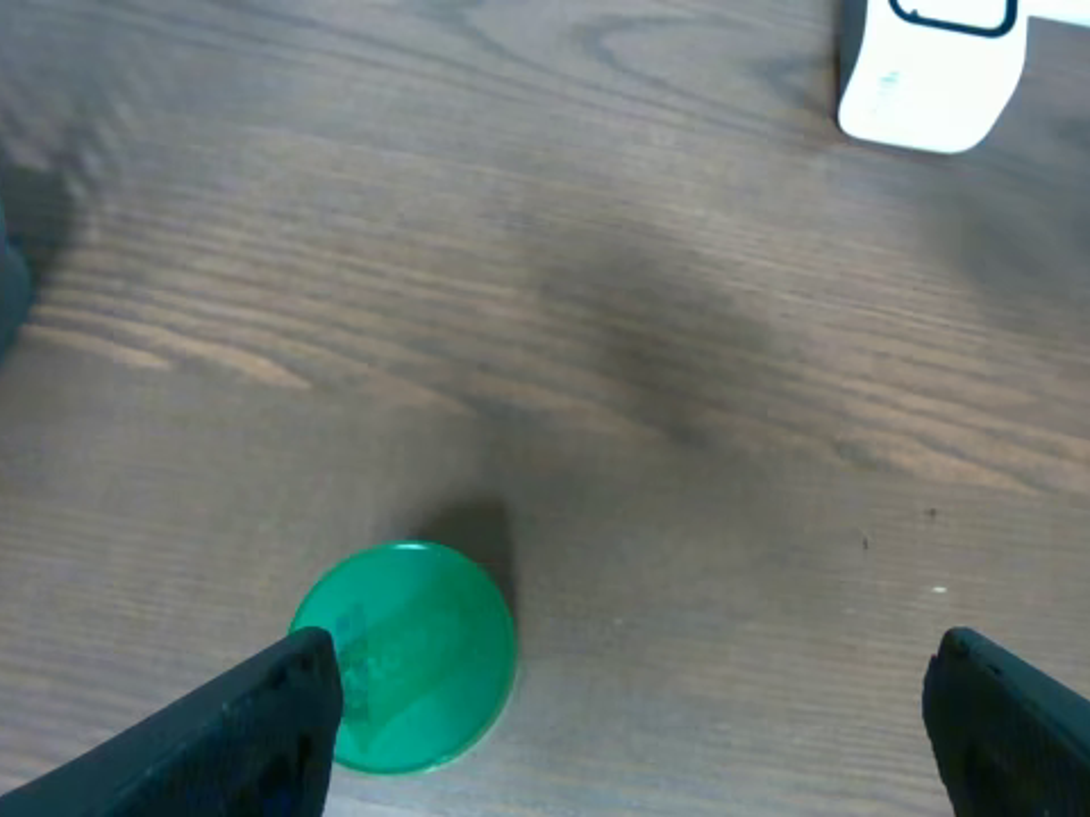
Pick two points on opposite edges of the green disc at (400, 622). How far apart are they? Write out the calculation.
Real size ≈ 6.3 cm
Opposite edges: (374, 547), (449, 759)
Size in the image = √((449 - 374)² + (759 - 547)²) = 225 px
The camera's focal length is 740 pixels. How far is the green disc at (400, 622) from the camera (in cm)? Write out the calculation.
Distance = focal length × real size / size in the image = 740 × 6.3 / 225 = 20.7 cm
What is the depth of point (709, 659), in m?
0.301
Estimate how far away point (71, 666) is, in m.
0.269
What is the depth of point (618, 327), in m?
0.357
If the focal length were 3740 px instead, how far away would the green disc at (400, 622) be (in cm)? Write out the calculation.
Distance = focal length × real size / size in the image = 3740 × 6.3 / 225 = 104.7 cm
